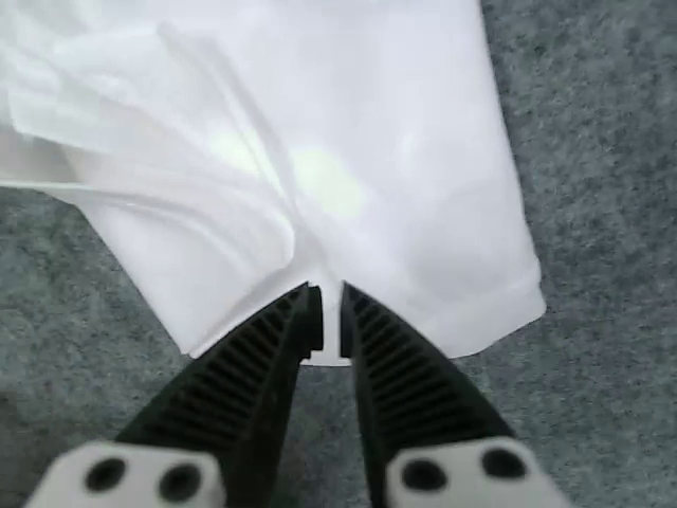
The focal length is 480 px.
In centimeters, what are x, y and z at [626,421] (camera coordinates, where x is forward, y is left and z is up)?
(22.8, -13.9, -8.3)

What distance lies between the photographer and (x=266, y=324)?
0.374 ft

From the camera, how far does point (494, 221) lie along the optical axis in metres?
0.174

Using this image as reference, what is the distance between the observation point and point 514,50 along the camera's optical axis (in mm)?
152

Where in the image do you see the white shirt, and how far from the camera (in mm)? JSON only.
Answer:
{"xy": [402, 159], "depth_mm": 166}

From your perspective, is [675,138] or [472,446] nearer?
[472,446]

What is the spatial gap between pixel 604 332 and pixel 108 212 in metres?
0.205

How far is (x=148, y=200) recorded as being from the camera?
17.6 cm

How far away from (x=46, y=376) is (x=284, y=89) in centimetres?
17.8

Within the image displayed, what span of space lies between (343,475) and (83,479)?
0.205 meters

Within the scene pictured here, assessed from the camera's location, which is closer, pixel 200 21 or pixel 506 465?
pixel 506 465

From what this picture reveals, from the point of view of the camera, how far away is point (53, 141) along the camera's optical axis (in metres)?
0.167

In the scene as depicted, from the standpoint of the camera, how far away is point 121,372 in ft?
0.733

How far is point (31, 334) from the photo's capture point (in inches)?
8.46

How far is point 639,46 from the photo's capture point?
0.150m

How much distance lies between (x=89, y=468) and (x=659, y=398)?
0.240 metres

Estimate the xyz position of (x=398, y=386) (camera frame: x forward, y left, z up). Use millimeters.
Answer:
(94, -13, -27)
